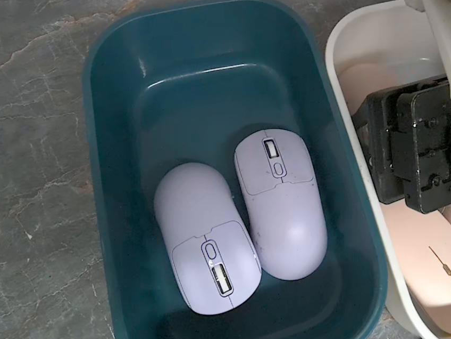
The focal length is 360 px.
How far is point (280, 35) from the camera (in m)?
0.287
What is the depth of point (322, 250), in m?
0.268
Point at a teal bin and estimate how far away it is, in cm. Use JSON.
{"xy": [203, 71], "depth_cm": 31.6}
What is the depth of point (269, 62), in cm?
31.5
